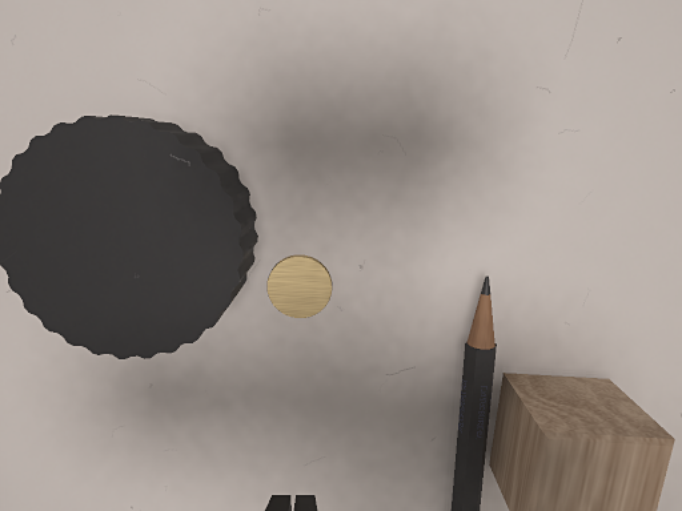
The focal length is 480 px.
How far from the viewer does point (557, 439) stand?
0.12m

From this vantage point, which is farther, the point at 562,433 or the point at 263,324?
the point at 263,324

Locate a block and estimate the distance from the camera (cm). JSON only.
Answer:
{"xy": [576, 446], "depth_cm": 11.6}

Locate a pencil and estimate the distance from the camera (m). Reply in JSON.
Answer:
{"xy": [474, 406], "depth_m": 0.140}

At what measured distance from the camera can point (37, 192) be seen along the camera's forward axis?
0.12m

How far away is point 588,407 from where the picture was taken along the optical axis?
0.13m

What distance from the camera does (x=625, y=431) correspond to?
118mm

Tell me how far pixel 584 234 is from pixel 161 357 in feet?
0.43

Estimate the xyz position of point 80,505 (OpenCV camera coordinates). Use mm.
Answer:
(-88, 84, 160)

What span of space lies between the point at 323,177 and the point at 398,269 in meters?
0.04

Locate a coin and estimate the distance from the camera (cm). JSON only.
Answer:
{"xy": [299, 286], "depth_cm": 13.9}

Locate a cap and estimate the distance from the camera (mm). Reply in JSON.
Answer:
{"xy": [125, 234], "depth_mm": 117}

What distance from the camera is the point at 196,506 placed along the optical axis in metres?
0.16

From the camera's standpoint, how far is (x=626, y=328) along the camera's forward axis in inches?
5.62

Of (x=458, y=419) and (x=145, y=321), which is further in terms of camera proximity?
(x=458, y=419)

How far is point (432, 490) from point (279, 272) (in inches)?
3.52

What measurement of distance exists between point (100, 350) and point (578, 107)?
0.14m

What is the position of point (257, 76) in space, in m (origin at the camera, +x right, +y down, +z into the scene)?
(-0.022, -0.048, 0.127)

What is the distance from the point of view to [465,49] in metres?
0.12

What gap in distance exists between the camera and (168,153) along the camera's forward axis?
0.368 ft

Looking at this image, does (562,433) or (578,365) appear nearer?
(562,433)
